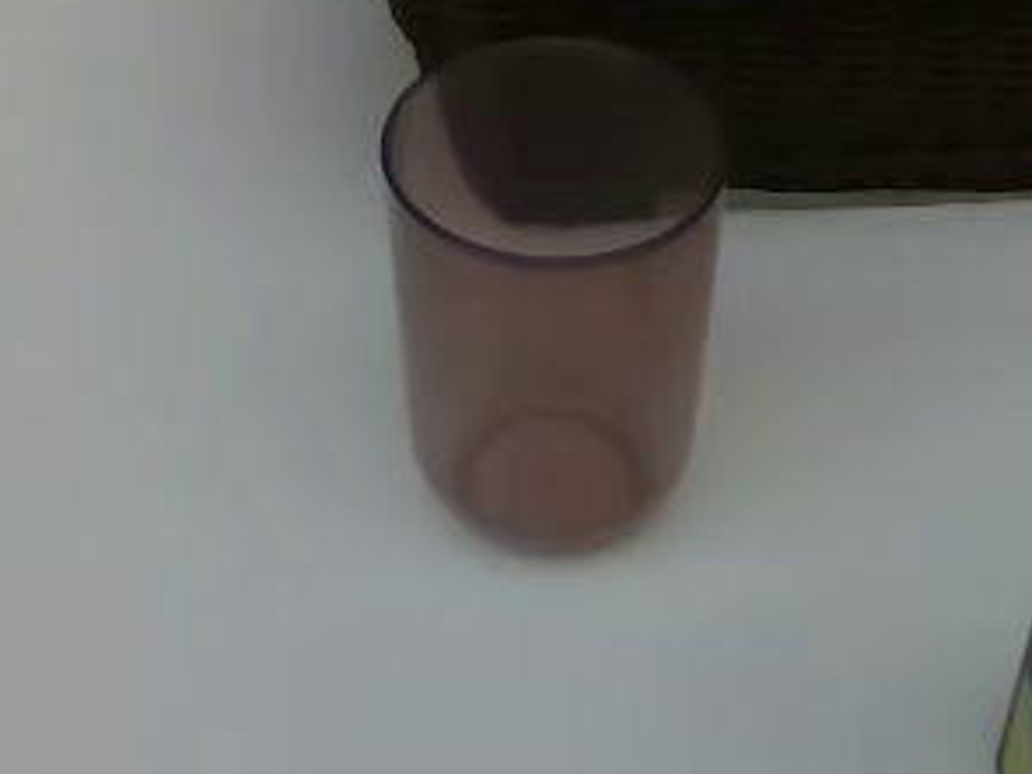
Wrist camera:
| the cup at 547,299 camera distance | 0.404 m |
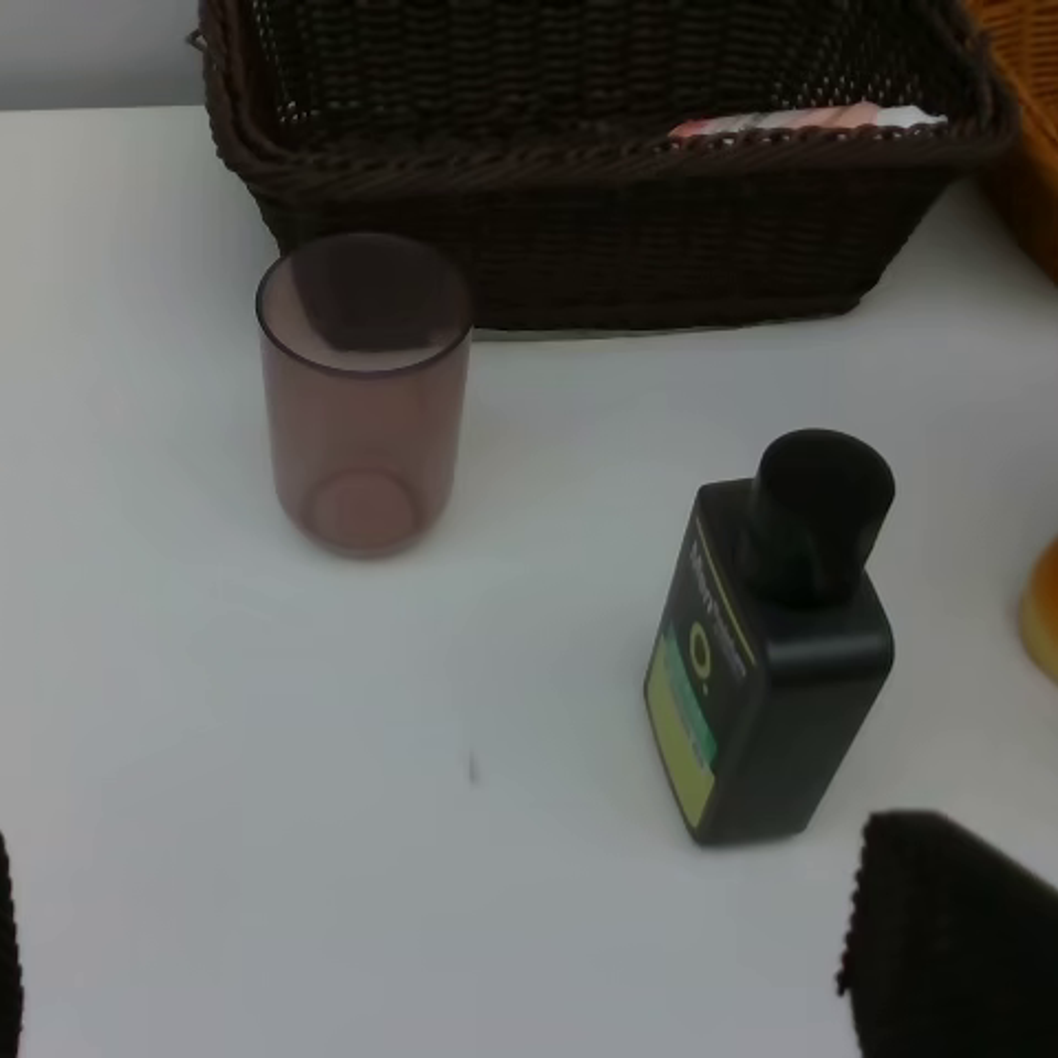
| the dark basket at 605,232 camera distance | 0.495 m |
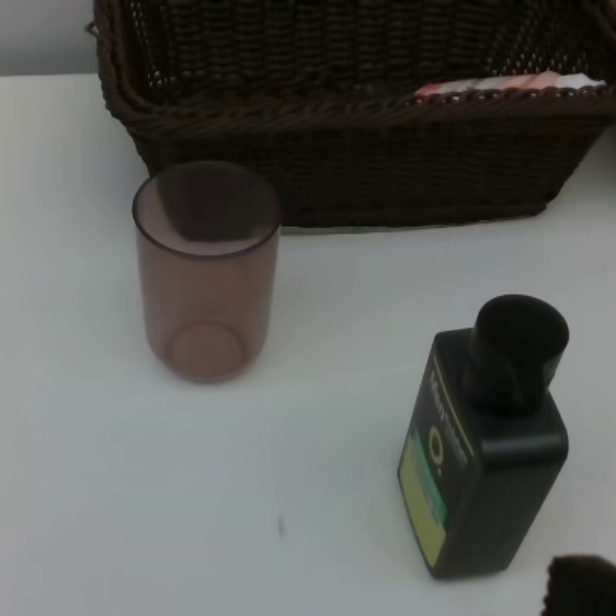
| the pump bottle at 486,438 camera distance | 0.333 m |
